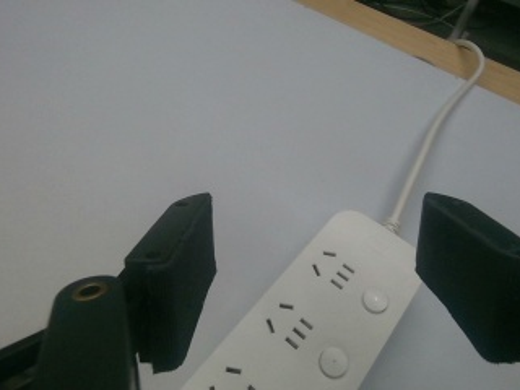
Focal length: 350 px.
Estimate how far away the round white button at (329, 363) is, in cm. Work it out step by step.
Real span: about 1.3 cm
Opposite edges: (320, 363), (346, 363)
Apparent span = 346 - 320 = 26 px
Distance = focal length * real span / apparent span = 350 * 1.3 / 26 = 17.5 cm
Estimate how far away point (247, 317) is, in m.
0.188
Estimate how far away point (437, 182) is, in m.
0.293
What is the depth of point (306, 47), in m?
0.388
